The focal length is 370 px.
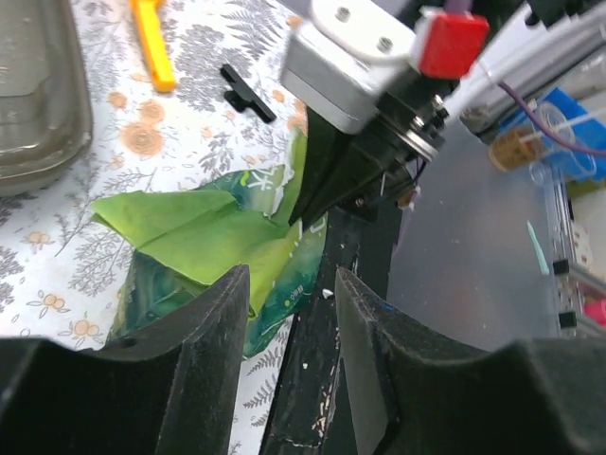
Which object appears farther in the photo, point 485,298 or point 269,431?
point 485,298

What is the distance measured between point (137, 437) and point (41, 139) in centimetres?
31.6

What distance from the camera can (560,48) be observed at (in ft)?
2.021

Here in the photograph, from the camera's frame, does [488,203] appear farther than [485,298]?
Yes

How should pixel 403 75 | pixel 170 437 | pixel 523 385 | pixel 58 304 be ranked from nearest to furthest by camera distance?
1. pixel 523 385
2. pixel 170 437
3. pixel 403 75
4. pixel 58 304

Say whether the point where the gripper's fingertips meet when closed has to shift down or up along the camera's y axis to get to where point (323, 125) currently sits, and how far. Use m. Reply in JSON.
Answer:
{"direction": "up", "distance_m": 0.077}

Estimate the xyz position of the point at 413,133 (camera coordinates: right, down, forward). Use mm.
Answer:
(60, -50, 190)

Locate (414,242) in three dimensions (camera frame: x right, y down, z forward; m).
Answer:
(0.180, 0.017, 0.563)

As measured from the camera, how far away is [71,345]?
32.1 centimetres

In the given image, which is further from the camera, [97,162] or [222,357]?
[97,162]

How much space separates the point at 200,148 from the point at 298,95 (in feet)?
1.071

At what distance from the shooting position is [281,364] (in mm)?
403

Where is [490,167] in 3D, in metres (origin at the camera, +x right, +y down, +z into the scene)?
(0.393, -0.128, 0.741)

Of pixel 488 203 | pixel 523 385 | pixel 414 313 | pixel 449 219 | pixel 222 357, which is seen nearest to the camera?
pixel 523 385

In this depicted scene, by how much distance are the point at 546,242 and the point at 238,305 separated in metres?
0.805

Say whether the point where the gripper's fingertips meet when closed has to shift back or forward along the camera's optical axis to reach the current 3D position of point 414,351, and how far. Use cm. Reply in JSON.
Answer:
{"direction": "back", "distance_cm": 8.0}

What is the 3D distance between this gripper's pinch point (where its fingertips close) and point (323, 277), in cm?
32.4

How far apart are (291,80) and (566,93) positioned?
813 mm

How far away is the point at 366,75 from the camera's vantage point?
5.20 inches

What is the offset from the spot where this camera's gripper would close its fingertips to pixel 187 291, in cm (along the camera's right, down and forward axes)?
(-6.3, 1.8, 7.0)

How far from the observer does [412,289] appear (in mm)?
526

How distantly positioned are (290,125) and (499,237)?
1.420ft

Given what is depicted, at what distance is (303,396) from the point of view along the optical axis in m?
0.401

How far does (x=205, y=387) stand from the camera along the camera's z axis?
0.083m

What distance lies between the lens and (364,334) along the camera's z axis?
9.0 centimetres

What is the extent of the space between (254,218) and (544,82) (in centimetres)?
65.9

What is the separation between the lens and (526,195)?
76.6 centimetres
